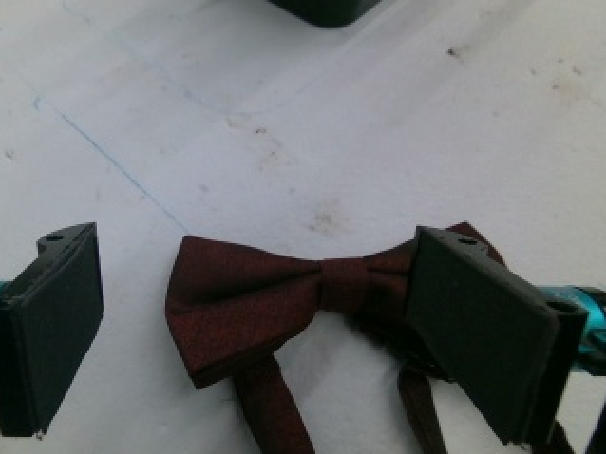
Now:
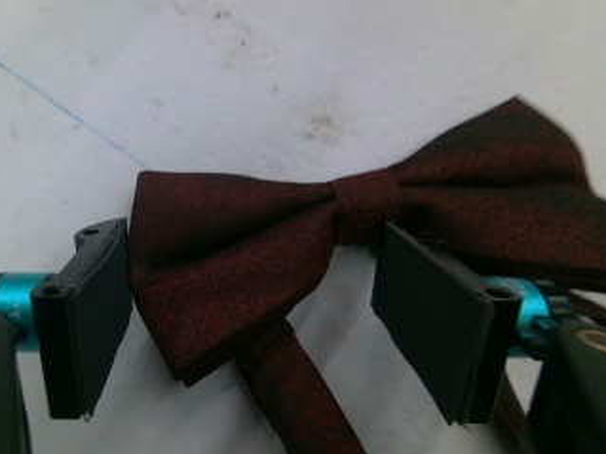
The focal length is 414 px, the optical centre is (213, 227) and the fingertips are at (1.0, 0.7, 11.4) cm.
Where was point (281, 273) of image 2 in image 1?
[276, 317]
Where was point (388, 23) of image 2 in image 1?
[383, 153]
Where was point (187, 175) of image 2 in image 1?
[218, 242]
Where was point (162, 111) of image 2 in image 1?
[207, 194]
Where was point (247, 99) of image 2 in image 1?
[270, 195]
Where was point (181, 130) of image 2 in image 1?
[218, 210]
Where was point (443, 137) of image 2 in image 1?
[410, 242]
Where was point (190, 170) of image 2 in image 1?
[221, 239]
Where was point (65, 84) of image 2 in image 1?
[139, 165]
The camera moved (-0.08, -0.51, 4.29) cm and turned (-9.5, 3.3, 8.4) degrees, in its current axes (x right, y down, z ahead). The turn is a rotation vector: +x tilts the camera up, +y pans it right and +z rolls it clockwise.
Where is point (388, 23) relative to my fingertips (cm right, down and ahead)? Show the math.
Same point in image 1: (383, 153)
Lens distortion: small
Corrected for the turn = (383, 153) rotated by (9.5, -3.3, -8.4) degrees = (345, 58)
Shift in x = 345 - 388 = -43 px
Pixels from centre = 345 - 213 = 132 px
Depth = (focal length * move right - pixels from centre * move ahead) / shift = (414 * (-0.08) - 132 * 4.29) / (-43) = (-33.12 - 566.28) / (-43) = -599.4 / (-43) = 13.9 cm
Right of the camera = (x - centre x) * depth / focal length = (388 - 213) * 13.9 / 414 = 5.9 cm
Down from the camera = (y - centre y) * depth / focal length = (23 - 227) * 13.9 / 414 = -6.8 cm
Offset = (right, down, depth) - fingertips = (5.9, -6.8, 13.9) - (1.0, 0.7, 11.4) = (4.9, -7.5, 2.5) cm
Would the fingertips close on that exact spot? no
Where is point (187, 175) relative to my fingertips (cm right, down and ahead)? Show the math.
Same point in image 1: (218, 242)
Lens distortion: small
Corrected for the turn = (218, 242) rotated by (9.5, -3.3, -8.4) degrees = (191, 174)
Shift in x = 191 - 187 = 4 px, too small to triangulate
Depth: about 10.3 cm
Right of the camera = (x - centre x) * depth / focal length = (187 - 213) * 10.3 / 414 = -0.6 cm
Down from the camera = (y - centre y) * depth / focal length = (175 - 227) * 10.3 / 414 = -1.3 cm
Offset = (right, down, depth) - fingertips = (-0.6, -1.3, 10.3) - (1.0, 0.7, 11.4) = (-1.6, -2.0, -1.1) cm
Would the fingertips close on that exact spot? no
